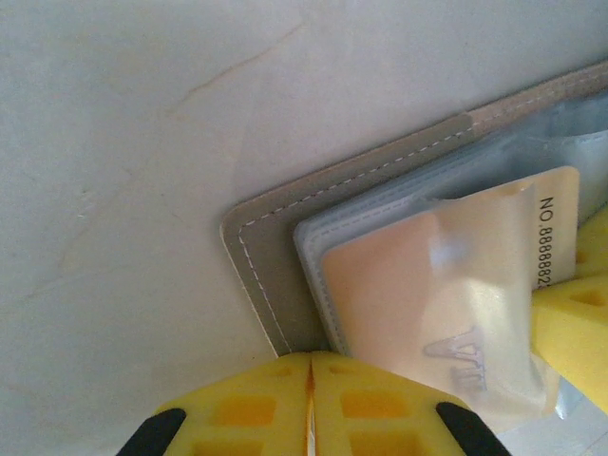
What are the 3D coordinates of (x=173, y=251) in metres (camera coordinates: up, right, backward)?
(-0.005, -0.025, -0.072)

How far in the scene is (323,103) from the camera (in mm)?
71

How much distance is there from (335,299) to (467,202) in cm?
3.3

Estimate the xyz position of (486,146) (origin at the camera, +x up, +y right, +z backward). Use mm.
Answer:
(17, 40, -80)

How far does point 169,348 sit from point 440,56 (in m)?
0.083

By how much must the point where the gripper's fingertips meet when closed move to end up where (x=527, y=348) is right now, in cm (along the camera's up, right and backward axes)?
(0.3, 5.7, -0.4)

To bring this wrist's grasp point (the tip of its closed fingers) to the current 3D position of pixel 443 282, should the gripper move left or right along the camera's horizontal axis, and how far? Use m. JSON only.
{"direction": "right", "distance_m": 0.029}

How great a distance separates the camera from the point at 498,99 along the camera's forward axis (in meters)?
0.084

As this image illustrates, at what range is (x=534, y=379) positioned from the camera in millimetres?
104

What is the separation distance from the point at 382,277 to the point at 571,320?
1.66 inches

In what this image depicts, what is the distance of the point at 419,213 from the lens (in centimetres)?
7.5

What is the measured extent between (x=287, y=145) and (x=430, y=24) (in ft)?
0.122

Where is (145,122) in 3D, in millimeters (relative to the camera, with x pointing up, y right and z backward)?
(18, -27, -63)

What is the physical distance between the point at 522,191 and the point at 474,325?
1.39 inches

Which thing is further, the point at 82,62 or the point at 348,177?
the point at 348,177

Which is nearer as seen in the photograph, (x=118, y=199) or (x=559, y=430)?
(x=118, y=199)

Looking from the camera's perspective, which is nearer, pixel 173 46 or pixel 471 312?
pixel 173 46

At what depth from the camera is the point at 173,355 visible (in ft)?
0.263

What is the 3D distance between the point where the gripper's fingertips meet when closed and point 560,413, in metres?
0.085

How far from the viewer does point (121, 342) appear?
0.247 feet

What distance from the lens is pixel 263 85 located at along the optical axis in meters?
0.067

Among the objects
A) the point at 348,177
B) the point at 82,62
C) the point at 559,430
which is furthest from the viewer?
the point at 559,430

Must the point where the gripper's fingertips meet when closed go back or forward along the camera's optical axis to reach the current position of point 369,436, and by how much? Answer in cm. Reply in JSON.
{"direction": "back", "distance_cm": 3.7}

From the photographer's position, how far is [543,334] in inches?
3.54

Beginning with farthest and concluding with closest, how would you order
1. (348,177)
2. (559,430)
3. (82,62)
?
(559,430), (348,177), (82,62)

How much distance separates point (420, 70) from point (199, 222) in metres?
0.054

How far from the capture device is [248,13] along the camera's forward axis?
62 mm
